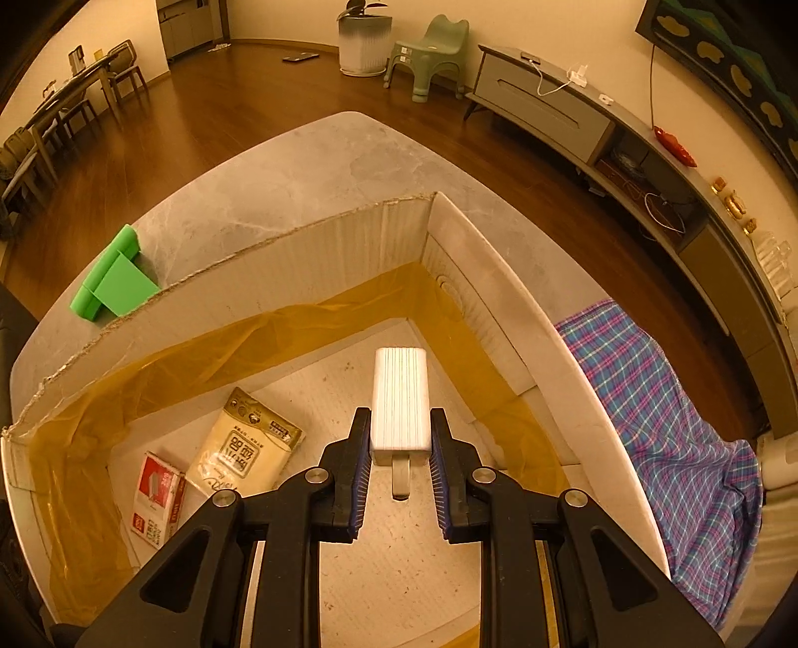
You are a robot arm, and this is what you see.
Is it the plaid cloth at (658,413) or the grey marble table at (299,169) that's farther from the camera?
The more distant is the grey marble table.
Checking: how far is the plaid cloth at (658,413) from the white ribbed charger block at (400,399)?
Just about 0.288 meters.
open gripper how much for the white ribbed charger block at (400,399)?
I'd say 0.021 meters.
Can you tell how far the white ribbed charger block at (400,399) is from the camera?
0.110 meters from the camera.
